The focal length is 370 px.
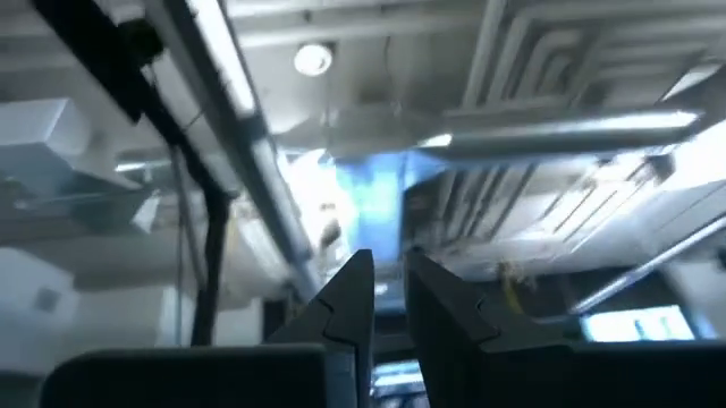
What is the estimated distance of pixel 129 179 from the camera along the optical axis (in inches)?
96.12

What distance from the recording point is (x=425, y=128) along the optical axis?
6.543ft

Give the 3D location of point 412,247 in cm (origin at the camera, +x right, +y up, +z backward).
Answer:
(55.2, -48.1, -398.5)

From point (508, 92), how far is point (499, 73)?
0.170 m

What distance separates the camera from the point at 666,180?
2.588m

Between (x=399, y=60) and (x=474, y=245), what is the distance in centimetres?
276.2

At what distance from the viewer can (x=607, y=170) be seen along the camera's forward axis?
294.4cm

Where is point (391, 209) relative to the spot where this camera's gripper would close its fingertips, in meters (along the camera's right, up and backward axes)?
(0.205, -0.024, -2.468)

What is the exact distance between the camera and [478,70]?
1808mm

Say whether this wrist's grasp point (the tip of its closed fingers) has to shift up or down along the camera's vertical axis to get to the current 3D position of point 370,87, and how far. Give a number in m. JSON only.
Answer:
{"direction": "up", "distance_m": 0.608}

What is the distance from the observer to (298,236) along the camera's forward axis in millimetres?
2340

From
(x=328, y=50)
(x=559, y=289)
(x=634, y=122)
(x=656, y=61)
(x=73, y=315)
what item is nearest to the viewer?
(x=328, y=50)

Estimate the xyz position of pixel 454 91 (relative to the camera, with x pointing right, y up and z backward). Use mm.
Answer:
(489, 585, -1933)

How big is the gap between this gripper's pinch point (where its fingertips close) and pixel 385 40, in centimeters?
172.8

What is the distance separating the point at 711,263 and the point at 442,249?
3234mm

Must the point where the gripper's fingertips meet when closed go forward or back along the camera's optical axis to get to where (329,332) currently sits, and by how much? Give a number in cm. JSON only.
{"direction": "back", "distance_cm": 4.8}

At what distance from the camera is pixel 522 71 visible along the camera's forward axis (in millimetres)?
1868

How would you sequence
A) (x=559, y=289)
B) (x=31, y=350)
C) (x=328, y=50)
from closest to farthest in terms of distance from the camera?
(x=328, y=50)
(x=31, y=350)
(x=559, y=289)

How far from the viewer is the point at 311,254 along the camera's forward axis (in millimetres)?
2603

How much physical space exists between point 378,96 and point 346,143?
0.298m

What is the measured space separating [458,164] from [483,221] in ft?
5.341

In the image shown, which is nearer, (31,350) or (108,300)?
(31,350)

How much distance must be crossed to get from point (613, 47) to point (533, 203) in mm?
1856

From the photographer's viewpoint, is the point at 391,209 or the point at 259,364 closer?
the point at 259,364

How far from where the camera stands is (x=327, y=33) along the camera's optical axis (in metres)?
1.568

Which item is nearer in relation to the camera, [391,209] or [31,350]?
[391,209]

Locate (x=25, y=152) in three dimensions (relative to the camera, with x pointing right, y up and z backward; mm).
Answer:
(-1872, 281, -2045)
